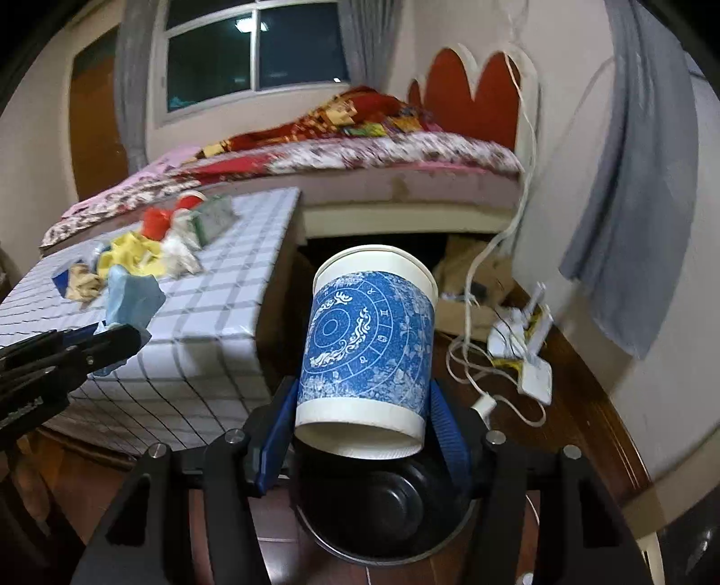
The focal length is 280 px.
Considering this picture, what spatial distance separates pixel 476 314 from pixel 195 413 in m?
0.738

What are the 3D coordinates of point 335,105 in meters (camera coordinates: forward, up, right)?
(1.280, 1.190, -0.154)

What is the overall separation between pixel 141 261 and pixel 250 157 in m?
0.507

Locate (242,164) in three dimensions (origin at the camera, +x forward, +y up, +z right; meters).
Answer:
(0.636, 0.405, -0.332)

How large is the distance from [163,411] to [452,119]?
4.870 ft

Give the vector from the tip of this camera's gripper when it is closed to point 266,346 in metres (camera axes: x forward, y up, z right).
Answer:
(0.088, 0.007, -0.080)

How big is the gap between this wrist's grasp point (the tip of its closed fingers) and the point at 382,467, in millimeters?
428

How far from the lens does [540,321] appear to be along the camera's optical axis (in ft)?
2.206

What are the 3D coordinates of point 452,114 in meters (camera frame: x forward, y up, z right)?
(1.047, 0.958, 0.440)

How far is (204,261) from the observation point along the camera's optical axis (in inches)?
12.48

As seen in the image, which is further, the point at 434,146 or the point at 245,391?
the point at 434,146

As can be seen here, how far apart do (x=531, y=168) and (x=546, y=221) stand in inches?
7.39

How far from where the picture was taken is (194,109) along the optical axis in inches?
56.68

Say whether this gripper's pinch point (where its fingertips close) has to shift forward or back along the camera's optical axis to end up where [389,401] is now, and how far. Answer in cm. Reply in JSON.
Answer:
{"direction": "back", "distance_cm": 4.0}

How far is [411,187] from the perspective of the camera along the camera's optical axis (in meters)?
0.725

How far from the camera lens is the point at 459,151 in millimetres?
692

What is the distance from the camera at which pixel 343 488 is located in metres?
0.447

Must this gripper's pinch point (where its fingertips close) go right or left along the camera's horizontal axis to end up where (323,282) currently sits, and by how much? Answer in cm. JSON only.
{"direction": "left", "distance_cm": 2.0}

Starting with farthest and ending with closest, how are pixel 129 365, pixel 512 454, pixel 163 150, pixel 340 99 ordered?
pixel 163 150, pixel 340 99, pixel 129 365, pixel 512 454

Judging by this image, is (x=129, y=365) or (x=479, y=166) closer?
(x=129, y=365)

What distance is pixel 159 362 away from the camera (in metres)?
0.196

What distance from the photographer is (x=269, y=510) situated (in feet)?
1.404

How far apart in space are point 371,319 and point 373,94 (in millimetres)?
1708

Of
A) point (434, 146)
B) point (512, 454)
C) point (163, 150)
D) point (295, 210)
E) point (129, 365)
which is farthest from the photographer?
point (163, 150)

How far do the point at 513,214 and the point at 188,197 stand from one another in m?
0.953

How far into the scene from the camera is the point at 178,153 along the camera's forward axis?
4.312 feet

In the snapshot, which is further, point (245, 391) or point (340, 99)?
point (340, 99)
